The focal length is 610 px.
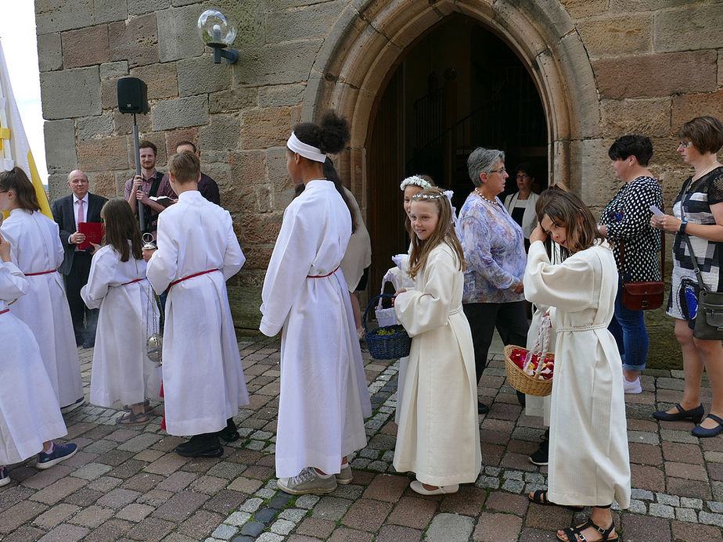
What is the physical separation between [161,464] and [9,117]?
2921 mm

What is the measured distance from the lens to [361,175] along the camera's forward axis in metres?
5.94

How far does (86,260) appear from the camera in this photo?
6.07 metres

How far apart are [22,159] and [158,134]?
7.03ft

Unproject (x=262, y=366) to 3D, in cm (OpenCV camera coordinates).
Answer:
(-86, 83, 527)

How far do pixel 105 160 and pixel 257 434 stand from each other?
444 centimetres

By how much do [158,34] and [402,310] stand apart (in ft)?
16.1

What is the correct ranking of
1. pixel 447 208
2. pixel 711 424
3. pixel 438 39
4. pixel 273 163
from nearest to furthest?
1. pixel 447 208
2. pixel 711 424
3. pixel 273 163
4. pixel 438 39

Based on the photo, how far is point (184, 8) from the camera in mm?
6141

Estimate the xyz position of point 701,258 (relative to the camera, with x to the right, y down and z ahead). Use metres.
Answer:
(1.98, -0.07, 3.53)

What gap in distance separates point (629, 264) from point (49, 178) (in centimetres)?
652

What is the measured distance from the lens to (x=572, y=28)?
4.72 metres

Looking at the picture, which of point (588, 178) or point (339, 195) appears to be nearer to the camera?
point (339, 195)

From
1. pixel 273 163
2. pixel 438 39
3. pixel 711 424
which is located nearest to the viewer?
pixel 711 424

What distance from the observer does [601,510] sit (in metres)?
2.55

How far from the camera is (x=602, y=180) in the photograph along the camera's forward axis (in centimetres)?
477

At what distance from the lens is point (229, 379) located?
371cm

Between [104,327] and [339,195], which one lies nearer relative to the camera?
[339,195]

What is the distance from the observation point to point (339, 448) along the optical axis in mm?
3049

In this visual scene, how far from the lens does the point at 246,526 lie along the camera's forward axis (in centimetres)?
282

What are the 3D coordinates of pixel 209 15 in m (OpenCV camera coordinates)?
(-1.43, -2.41, 5.71)

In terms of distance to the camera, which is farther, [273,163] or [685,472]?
[273,163]

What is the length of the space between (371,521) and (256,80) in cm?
449
